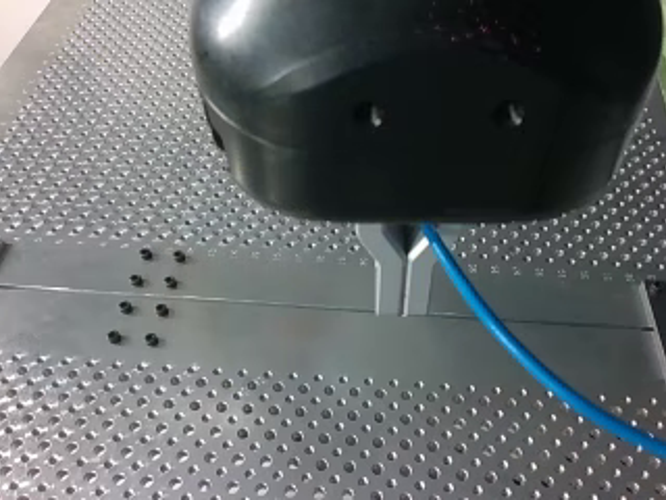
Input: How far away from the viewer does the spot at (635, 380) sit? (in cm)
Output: Roughly 49.1 cm from the viewpoint.
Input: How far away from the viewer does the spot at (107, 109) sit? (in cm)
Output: Roughly 73.0 cm from the viewpoint.
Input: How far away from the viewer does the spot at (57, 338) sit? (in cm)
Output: Roughly 52.2 cm from the viewpoint.
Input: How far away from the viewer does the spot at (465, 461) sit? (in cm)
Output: Roughly 44.8 cm from the viewpoint.
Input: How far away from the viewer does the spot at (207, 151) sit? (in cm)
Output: Roughly 68.1 cm from the viewpoint.
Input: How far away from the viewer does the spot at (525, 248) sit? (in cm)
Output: Roughly 58.3 cm from the viewpoint.
